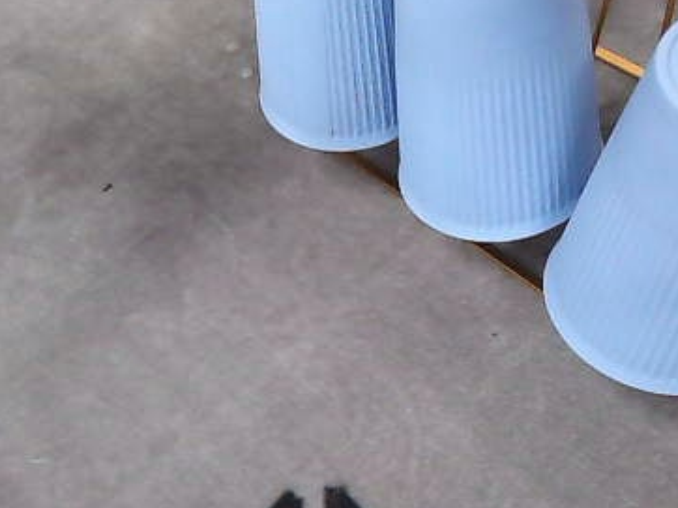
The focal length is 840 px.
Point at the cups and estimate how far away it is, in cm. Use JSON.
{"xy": [493, 53], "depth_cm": 27.2}
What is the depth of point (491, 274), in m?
0.373
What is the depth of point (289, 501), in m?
0.123
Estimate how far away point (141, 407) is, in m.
0.368
